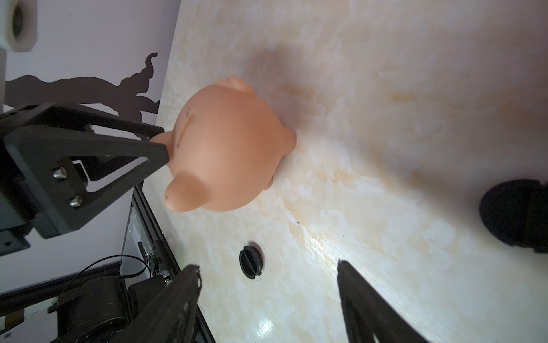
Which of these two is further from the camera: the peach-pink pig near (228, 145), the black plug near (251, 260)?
The black plug is further away.
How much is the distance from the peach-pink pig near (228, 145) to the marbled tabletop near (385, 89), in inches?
I'd say 5.1 in.
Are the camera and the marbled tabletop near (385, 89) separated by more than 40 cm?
No.
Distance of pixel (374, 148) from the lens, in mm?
Maybe 155 mm.
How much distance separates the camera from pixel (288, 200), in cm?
Maybe 20.8 cm.
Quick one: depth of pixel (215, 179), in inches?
Depth: 5.9 in.
